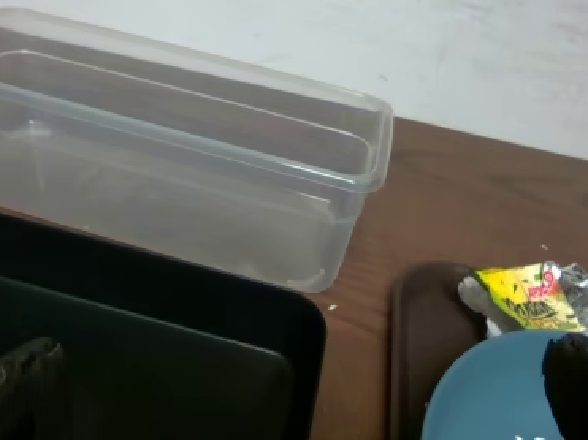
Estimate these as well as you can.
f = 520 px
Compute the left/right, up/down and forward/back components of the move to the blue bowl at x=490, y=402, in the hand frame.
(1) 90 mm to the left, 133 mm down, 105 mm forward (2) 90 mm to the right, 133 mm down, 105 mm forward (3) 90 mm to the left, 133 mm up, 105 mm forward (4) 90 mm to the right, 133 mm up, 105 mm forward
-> (2) 90 mm to the right, 133 mm down, 105 mm forward
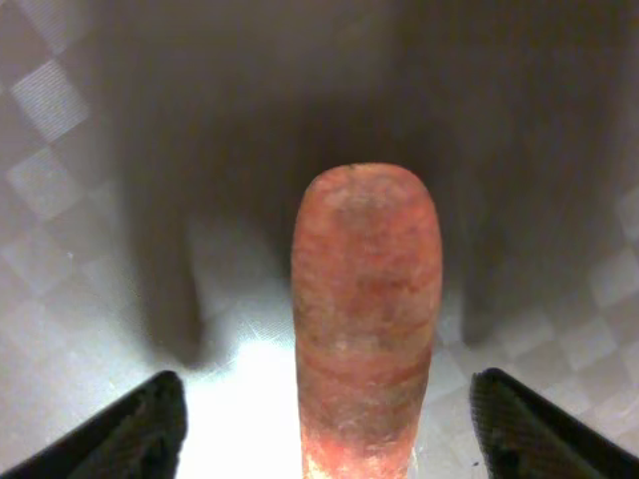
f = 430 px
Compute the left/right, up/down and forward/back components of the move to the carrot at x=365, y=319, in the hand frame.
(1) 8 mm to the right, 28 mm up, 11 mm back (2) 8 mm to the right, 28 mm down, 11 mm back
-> (1) 8 mm to the right, 28 mm up, 11 mm back
